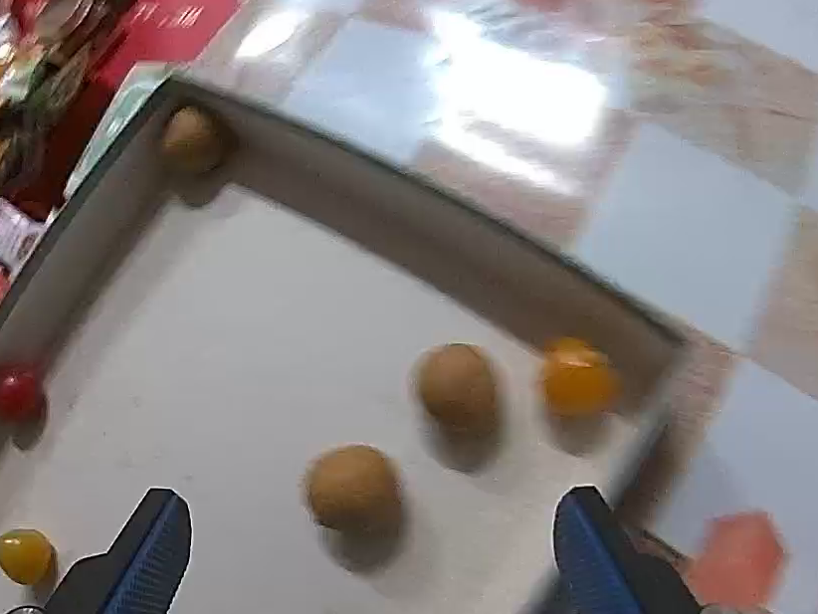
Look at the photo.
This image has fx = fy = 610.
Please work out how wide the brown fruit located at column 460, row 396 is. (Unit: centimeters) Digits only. 2.2
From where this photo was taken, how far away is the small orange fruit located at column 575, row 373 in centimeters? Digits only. 16.0
